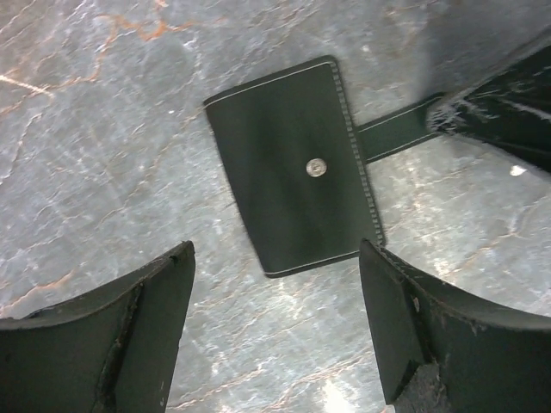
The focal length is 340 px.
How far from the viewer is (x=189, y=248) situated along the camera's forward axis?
144 millimetres

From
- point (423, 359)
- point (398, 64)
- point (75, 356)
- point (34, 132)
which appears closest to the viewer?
point (75, 356)

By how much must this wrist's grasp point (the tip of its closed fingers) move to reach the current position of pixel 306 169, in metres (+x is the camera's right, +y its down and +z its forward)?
(0.016, -0.041, 0.041)

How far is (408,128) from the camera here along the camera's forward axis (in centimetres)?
18.5

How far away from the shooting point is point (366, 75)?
18.3 cm

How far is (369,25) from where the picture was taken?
178mm

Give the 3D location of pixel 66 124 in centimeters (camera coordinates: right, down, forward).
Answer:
(-13.3, -5.2, 20.7)

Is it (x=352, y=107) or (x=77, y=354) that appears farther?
(x=352, y=107)

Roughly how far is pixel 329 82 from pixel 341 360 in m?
0.174

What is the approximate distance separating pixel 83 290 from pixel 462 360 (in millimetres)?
240

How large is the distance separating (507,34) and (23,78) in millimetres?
276

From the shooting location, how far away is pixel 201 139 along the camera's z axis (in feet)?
0.657

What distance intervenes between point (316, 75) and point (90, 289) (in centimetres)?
20.3

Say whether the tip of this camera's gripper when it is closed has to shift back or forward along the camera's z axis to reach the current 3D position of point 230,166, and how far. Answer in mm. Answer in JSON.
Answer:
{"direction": "forward", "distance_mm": 45}

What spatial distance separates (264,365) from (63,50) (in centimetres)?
23.5

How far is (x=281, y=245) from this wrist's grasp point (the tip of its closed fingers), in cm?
5.2

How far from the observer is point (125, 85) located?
0.651 ft

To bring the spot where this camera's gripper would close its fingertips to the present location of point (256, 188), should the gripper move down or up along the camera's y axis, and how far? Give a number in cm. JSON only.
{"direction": "up", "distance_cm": 3.0}

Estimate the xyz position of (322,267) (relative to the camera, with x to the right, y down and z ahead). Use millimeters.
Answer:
(26, 37, 209)

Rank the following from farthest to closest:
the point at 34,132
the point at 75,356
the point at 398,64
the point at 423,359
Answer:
the point at 34,132 > the point at 398,64 > the point at 423,359 > the point at 75,356

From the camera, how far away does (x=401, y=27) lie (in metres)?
0.176

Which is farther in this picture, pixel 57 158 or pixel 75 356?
pixel 57 158

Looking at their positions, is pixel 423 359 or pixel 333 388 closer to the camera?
pixel 423 359

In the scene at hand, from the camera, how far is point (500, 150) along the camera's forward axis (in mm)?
148

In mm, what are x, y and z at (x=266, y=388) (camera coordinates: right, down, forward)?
(-10, 125, 232)

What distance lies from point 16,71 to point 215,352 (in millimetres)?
218

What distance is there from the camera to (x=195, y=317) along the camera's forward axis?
226mm
